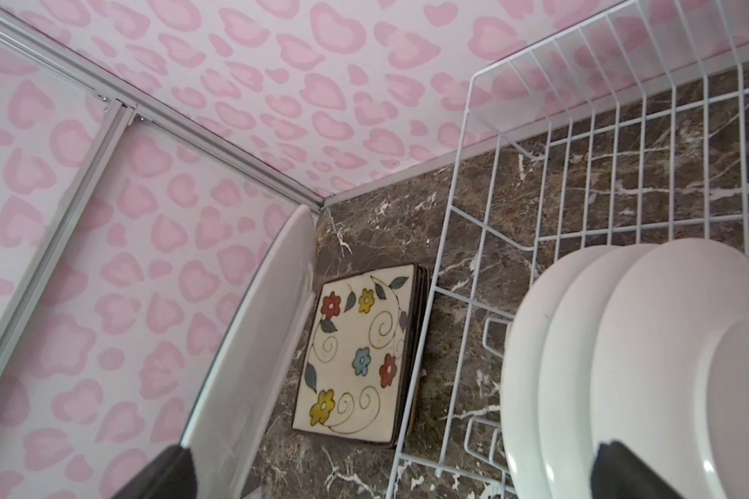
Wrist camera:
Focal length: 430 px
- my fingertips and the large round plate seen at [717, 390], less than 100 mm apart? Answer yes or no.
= no
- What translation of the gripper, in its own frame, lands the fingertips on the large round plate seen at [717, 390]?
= right: 161 mm, then down: 76 mm, then forward: 89 mm
